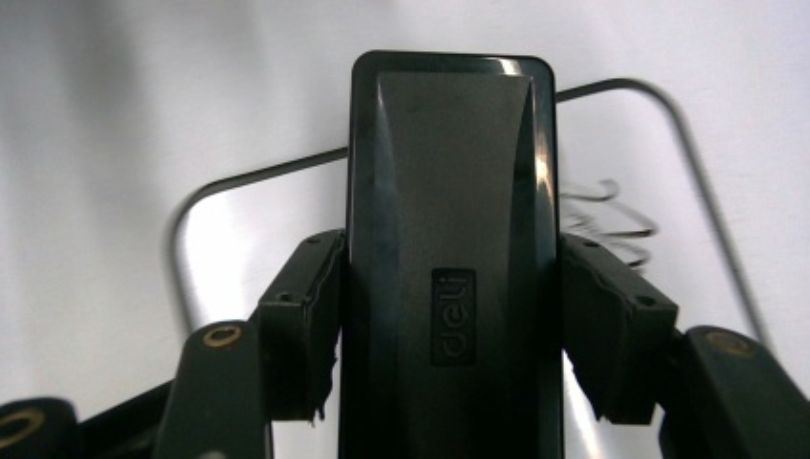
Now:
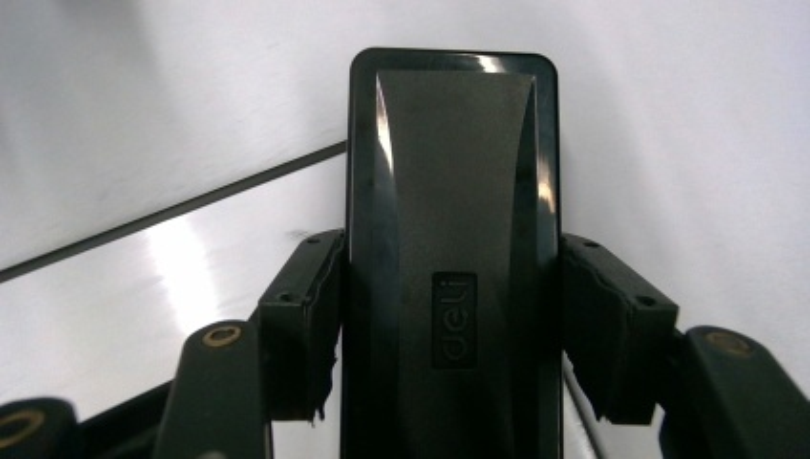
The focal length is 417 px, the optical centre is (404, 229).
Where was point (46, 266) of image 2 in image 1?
[287, 172]
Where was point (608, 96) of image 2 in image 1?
[791, 82]
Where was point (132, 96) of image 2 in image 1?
[368, 34]
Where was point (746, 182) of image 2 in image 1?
out of view
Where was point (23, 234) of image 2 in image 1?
[266, 143]
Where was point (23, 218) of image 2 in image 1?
[267, 129]
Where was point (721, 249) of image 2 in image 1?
out of view
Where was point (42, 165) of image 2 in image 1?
[287, 85]
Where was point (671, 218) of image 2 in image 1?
out of view
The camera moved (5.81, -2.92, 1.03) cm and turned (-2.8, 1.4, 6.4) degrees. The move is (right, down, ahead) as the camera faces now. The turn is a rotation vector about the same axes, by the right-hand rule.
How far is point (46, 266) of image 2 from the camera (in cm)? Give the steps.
Match in image 1: (287, 172)
Lens distortion: small
Corrected for the turn = (287, 172) rotated by (2.8, -1.4, -6.4) degrees = (268, 165)
Parallax in x = 268 - 46 = 222 px
Pixels from centre = 268 - 404 = -136 px
Depth = (focal length * move right - pixels from centre * move ahead) / parallax = (417 * 5.81 - (-136) * 1.03) / 222 = (2422.77 - (-140.08)) / 222 = 2562.85 / 222 = 11.5 cm
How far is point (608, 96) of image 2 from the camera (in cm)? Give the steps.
Match in image 1: (791, 82)
Lens distortion: small
Corrected for the turn = (791, 82) rotated by (2.8, -1.4, -6.4) degrees = (761, 20)
Parallax in x = 761 - 608 = 153 px
Pixels from centre = 761 - 404 = 357 px
Depth = (focal length * move right - pixels from centre * move ahead) / parallax = (417 * 5.81 - 357 * 1.03) / 153 = (2422.77 - 367.71) / 153 = 2055.06 / 153 = 13.4 cm
